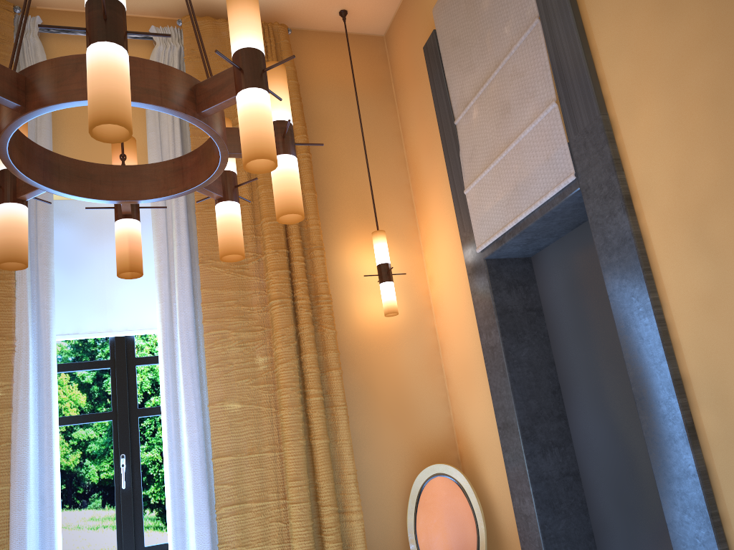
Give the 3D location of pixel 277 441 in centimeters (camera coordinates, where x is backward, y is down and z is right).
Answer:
(-345, 83, -48)

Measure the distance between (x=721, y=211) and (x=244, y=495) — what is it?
2.56 m

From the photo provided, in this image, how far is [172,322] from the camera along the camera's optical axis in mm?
3523

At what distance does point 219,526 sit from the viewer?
325 cm

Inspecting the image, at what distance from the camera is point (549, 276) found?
131 inches

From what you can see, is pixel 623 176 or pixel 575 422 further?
pixel 575 422

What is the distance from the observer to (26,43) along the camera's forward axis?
377 centimetres

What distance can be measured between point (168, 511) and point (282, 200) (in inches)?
81.9

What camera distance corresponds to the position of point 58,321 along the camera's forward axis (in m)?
3.64

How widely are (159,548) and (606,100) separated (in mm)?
3152

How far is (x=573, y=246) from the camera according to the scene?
314 cm

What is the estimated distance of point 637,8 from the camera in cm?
232

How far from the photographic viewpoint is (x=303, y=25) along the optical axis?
175 inches

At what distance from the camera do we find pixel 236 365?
11.4ft

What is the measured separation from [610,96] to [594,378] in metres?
1.31

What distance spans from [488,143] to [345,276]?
1.26 metres

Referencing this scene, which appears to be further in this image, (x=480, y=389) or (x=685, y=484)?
(x=480, y=389)

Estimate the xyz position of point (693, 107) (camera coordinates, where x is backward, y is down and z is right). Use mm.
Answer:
(-2110, -602, 1084)

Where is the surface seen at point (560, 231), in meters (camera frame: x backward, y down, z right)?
(-3.13, -0.28, 0.95)

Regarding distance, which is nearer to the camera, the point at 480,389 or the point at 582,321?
the point at 582,321

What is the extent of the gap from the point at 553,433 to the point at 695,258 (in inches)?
53.8

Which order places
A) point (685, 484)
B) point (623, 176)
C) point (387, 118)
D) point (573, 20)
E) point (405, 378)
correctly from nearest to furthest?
point (685, 484) → point (623, 176) → point (573, 20) → point (405, 378) → point (387, 118)

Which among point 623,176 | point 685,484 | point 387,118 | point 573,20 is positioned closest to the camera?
point 685,484
